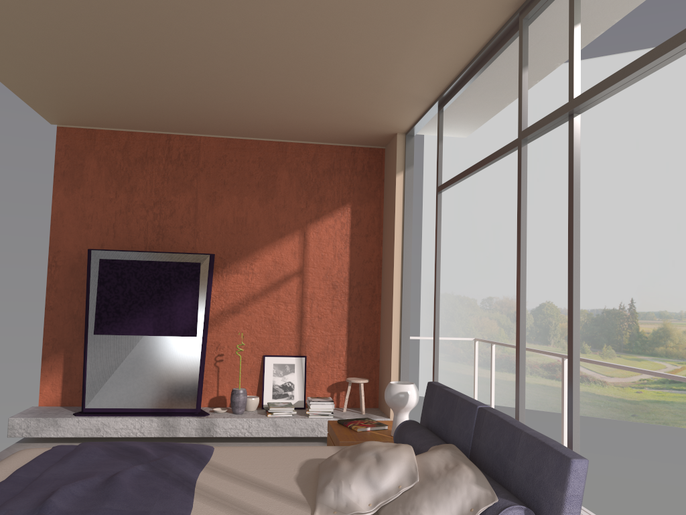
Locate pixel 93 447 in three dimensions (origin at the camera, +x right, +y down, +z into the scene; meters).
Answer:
(-1.31, 1.00, 3.12)

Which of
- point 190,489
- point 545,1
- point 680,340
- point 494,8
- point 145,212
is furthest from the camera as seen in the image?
point 680,340

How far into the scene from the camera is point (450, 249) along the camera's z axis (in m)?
23.6

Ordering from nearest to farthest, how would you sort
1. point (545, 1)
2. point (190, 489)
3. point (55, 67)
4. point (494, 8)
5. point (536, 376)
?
point (190, 489) < point (545, 1) < point (494, 8) < point (55, 67) < point (536, 376)

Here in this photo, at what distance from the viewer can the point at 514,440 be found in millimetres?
2352

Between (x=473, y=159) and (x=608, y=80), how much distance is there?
21.5 metres

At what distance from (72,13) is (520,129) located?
283cm

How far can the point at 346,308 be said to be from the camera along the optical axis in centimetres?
650

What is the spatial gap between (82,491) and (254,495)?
28.0 inches

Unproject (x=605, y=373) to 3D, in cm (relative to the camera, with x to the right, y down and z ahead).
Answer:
(901, 398, 2037)

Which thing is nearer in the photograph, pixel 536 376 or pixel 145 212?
pixel 145 212

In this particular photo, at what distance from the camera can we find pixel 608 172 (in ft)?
68.3

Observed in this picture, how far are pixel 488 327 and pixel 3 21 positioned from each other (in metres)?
20.7

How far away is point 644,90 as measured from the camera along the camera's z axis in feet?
67.0

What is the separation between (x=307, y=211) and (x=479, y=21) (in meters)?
3.25

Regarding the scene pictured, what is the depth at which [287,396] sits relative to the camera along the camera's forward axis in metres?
6.25

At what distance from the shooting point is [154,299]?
581cm

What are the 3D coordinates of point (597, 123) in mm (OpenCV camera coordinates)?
(9066, -4777, 21130)

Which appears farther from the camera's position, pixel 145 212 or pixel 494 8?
pixel 145 212

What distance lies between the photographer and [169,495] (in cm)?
250

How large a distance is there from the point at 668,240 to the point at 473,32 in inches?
740

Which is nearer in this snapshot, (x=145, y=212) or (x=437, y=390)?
(x=437, y=390)

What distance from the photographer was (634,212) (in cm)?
2029
